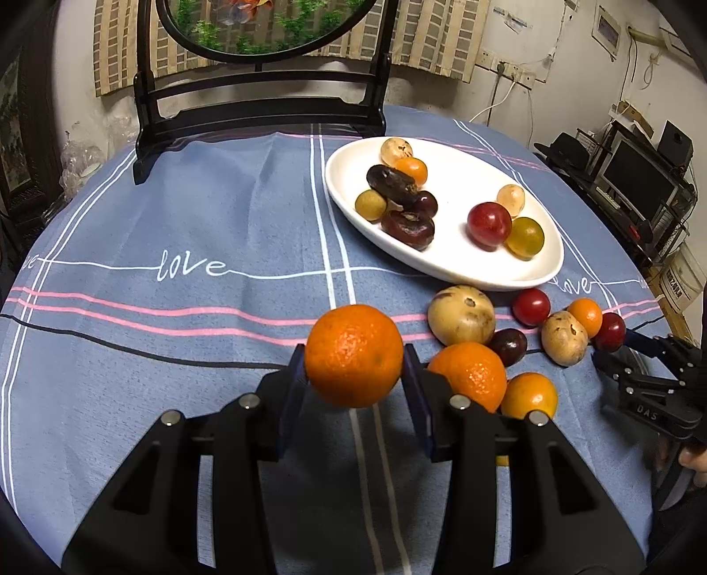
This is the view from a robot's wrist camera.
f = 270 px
Query: What's the camera depth reading for the plate @ x=442, y=265? Report lengths in metres. Roughly is fine.
Result: 0.16
Query: What's the 3D distance the plate @ x=442, y=265 to pixel x=236, y=411? Report lengths in metres. Roughly is fine.
Result: 0.14
Query: Check whether the distance from the camera to the bench @ x=177, y=220 is below 0.1m. Write 1 for yes and 0 for no.
Result: 0
Query: how far away is pixel x=387, y=210 from the camera in this shot
Report lengths in metres. Roughly is fine.
Result: 0.22
Query: Say how far pixel x=224, y=100 is from pixel x=192, y=213. Report lengths in metres. Roughly is fine.
Result: 0.89
